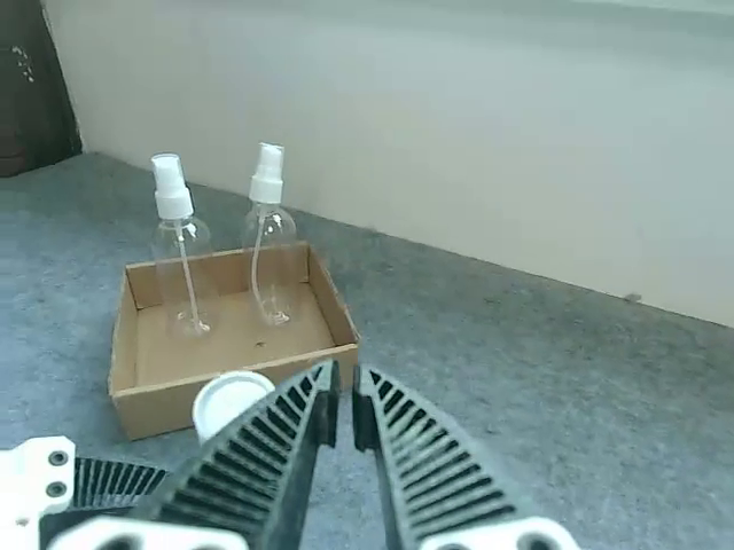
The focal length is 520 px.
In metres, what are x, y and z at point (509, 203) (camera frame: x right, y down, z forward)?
(0.122, -0.068, 0.484)

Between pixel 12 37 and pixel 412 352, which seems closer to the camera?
pixel 412 352

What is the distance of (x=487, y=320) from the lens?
44.0 centimetres

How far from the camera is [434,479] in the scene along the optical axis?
89mm

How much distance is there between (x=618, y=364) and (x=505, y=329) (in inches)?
3.48

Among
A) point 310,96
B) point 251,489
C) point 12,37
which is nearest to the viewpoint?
point 251,489

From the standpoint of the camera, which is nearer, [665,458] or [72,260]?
[665,458]

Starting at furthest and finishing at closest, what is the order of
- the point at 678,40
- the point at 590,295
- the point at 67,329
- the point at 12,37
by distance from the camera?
the point at 12,37 → the point at 590,295 → the point at 67,329 → the point at 678,40

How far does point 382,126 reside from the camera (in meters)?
0.503

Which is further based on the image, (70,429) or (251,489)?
(70,429)

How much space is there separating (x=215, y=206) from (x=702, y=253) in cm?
49.5

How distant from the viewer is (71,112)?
704 millimetres

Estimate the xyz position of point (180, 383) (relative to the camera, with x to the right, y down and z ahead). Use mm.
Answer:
(-120, 65, 313)

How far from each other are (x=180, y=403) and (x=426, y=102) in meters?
0.325

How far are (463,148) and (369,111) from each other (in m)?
0.100

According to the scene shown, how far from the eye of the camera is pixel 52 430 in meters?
0.331

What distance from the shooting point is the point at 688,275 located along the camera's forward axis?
1.459ft

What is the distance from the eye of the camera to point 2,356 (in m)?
0.385

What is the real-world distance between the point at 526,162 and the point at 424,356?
19.8 cm

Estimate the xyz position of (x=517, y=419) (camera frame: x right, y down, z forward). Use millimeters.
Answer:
(93, 97, 349)

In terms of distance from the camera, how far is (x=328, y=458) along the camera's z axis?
32.0 cm

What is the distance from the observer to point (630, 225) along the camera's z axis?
44.5 cm

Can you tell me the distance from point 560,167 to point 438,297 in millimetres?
153
